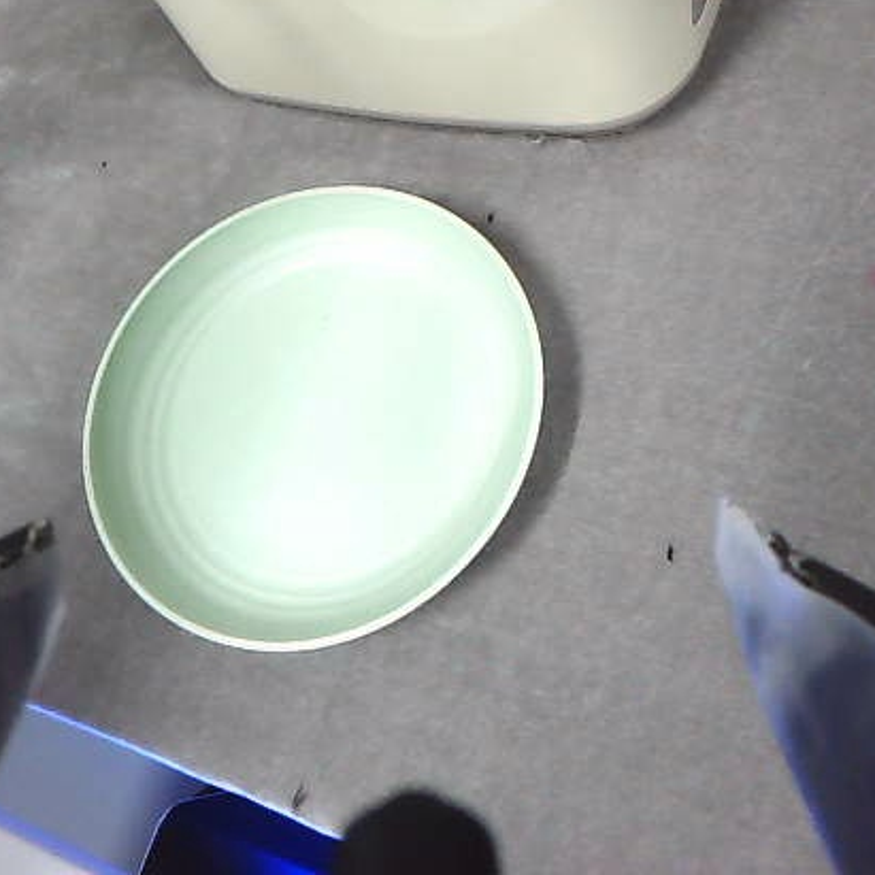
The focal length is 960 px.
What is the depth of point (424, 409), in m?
0.399
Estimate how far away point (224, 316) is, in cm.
43.7
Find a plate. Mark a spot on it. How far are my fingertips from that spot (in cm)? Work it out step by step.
Where the fingertips would meet: pixel (399, 546), depth ≈ 13.4 cm
Plate: pixel (314, 418), depth ≈ 41.0 cm
Forward = object depth - fingertip depth = 41.0 - 13.4 = 27.6 cm
Right of the fingertips ≈ -3.7 cm
Down from the fingertips ≈ -0.1 cm
Straight-line distance = √(forward² + right² + down²) = √(27.6² + (-3.7)² + (-0.1)²) = 27.8 cm
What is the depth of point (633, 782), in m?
0.327
